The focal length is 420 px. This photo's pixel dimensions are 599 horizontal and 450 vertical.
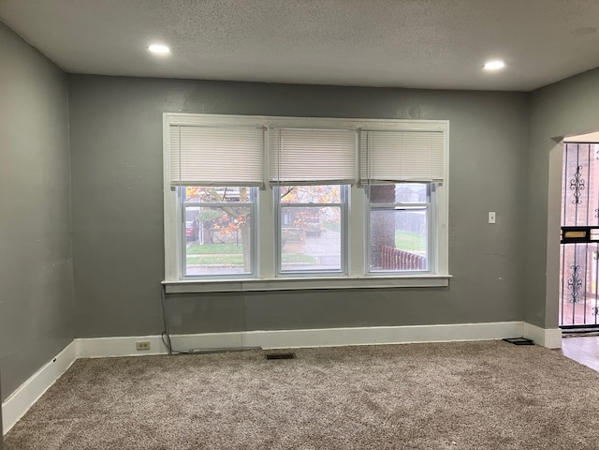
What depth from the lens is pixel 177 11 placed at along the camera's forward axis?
240cm

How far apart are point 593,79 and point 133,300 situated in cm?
426

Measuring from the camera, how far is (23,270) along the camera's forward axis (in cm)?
274

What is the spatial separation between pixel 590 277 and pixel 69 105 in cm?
551

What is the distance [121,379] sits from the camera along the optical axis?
318 cm

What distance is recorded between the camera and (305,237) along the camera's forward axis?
13.0 ft

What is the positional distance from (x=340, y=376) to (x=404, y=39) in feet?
8.08

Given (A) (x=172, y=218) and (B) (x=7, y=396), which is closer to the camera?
(B) (x=7, y=396)

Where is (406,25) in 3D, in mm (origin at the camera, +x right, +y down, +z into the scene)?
(657, -1220, 2574)

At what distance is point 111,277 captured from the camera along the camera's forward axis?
365 cm

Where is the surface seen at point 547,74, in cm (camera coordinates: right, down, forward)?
(210, -127, 354)

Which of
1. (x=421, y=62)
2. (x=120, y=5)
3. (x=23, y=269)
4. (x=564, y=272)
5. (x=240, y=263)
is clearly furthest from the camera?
(x=564, y=272)

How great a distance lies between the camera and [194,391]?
2.98 meters

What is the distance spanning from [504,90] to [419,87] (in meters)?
0.84

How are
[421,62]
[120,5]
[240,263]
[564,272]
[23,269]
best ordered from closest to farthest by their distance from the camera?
[120,5], [23,269], [421,62], [240,263], [564,272]

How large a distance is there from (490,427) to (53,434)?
8.36ft

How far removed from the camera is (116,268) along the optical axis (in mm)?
3652

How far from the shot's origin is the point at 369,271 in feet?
13.3

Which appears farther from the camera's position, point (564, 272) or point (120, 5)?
point (564, 272)

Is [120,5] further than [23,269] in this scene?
No

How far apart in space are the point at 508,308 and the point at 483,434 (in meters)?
2.09

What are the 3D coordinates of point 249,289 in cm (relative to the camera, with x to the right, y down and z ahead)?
(-46, 59, 384)

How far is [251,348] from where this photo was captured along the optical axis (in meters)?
3.83
